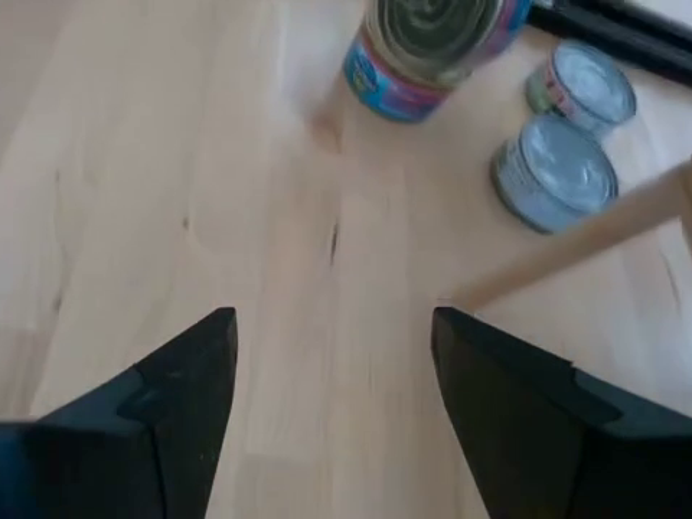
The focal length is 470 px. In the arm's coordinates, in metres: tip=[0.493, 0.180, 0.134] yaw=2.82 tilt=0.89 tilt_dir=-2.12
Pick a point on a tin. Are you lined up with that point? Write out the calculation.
Tin: at (554, 175)
Spot straight below the gripper: (233, 428)
Gap right in the picture ≈ 0.205 m
Gap up in the picture ≈ 0.169 m
Picture right, in the arm's axes = (cos(yaw), sin(yaw)) = (cos(2.82), sin(2.82)) = (-0.949, 0.316)
Picture up, in the arm's axes = (-sin(yaw), cos(yaw)) = (-0.316, -0.949)
Move = gap right × picture right + gap up × picture up = 0.205 × (-0.949, 0.316) + 0.169 × (-0.316, -0.949) = (-0.248, -0.096) m
Goal = tip + move = (0.493, 0.180) + (-0.248, -0.096) = (0.245, 0.084) m
Length of the move = √((-0.248)² + (-0.096)²) = 0.266 m
Lined up (within 0.02 m)? 0.266 ≥ 0.02, so no
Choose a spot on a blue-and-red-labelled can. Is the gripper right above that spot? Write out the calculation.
Blue-and-red-labelled can: at (402, 100)
Spot straight below the gripper: (233, 428)
Gap right in the picture ≈ 0.098 m
Gap up in the picture ≈ 0.214 m
Picture right, in the arm's axes = (cos(yaw), sin(yaw)) = (cos(2.82), sin(2.82)) = (-0.949, 0.316)
Picture up, in the arm's axes = (-sin(yaw), cos(yaw)) = (-0.316, -0.949)
Move = gap right × picture right + gap up × picture up = 0.098 × (-0.949, 0.316) + 0.214 × (-0.316, -0.949) = (-0.161, -0.172) m
Goal = tip + move = (0.493, 0.180) + (-0.161, -0.172) = (0.332, 0.008) m
Length of the move = √((-0.161)² + (-0.172)²) = 0.236 m
Lined up (within 0.02 m)? 0.236 ≥ 0.02, so no
